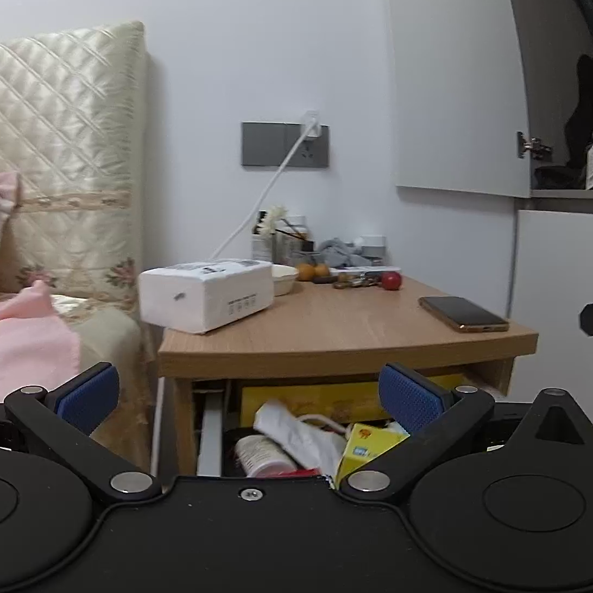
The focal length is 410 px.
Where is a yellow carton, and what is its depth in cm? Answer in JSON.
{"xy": [366, 447], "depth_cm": 32.6}
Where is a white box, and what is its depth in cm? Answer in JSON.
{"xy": [207, 294], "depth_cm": 38.1}
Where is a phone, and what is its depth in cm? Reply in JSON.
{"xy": [464, 313], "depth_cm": 43.3}
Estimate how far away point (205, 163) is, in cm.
76.5
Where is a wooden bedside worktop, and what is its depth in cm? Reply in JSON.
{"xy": [333, 331], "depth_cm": 40.2}
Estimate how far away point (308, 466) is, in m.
0.348
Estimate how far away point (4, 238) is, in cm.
60.5
